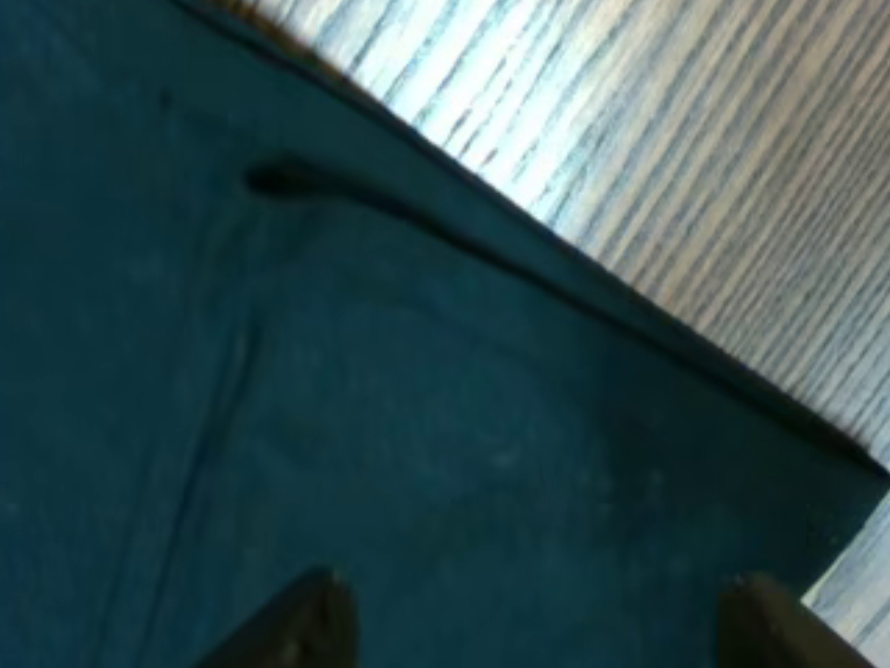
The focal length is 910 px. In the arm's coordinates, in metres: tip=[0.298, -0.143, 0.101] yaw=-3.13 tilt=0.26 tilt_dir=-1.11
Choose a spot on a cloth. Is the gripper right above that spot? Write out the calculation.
Cloth: at (115, 343)
Going straight down, the gripper lands at: (590, 350)
Gap right in the picture ≈ -0.115 m
Gap up in the picture ≈ -0.004 m
Picture right, in the arm's axes = (cos(yaw), sin(yaw)) = (cos(-3.13), sin(-3.13)) = (-1.000, -0.012)
Picture up, in the arm's axes = (-sin(yaw), cos(yaw)) = (0.012, -1.000)
Move = gap right × picture right + gap up × picture up = -0.115 × (-1.000, -0.012) + (-0.004) × (0.012, -1.000) = (0.115, 0.005) m
Target = tip + move = (0.298, -0.143) + (0.115, 0.005) = (0.413, -0.138) m
Distance to move = √(0.115² + 0.005²) = 0.115 m
Lined up (within 0.02 m)? 0.115 ≥ 0.02, so no
